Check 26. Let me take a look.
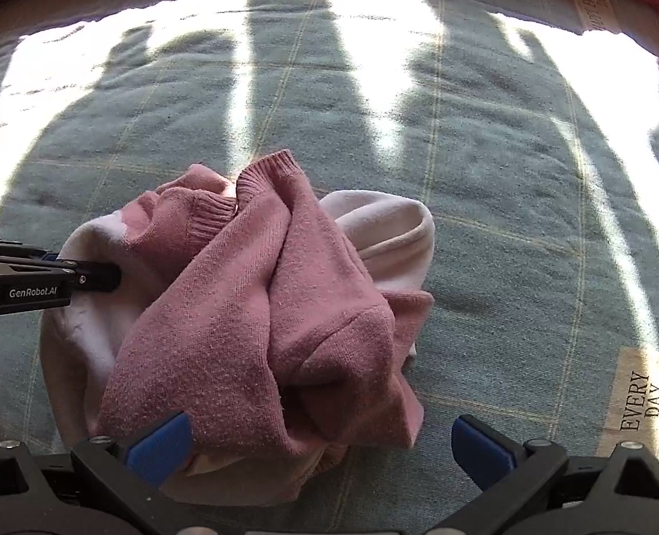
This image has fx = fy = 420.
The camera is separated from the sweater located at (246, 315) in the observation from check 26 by 22 centimetres.
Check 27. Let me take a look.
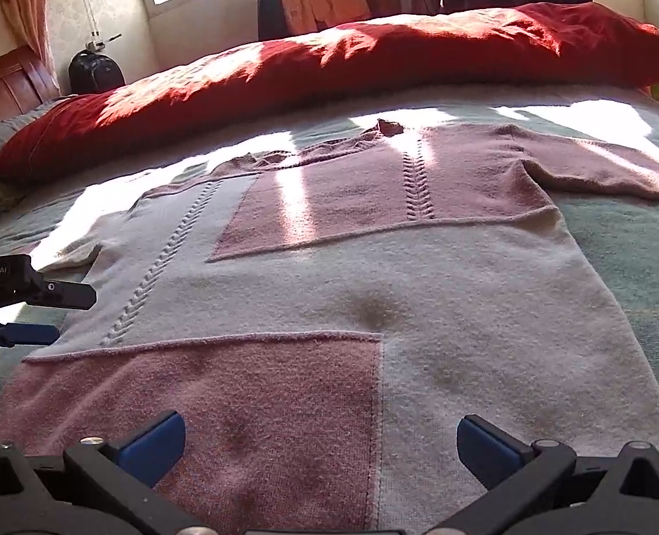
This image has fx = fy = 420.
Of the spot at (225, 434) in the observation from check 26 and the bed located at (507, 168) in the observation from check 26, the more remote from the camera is the bed located at (507, 168) in the observation from check 26.
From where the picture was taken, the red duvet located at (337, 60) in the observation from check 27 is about 75 centimetres away.
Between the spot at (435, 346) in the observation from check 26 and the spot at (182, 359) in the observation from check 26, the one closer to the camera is the spot at (182, 359) in the observation from check 26.
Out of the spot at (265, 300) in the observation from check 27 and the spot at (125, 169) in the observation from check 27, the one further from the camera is the spot at (125, 169) in the observation from check 27.
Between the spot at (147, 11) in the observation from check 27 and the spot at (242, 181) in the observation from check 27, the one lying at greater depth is the spot at (147, 11) in the observation from check 27.
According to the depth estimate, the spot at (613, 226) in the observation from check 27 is 28 centimetres from the camera.
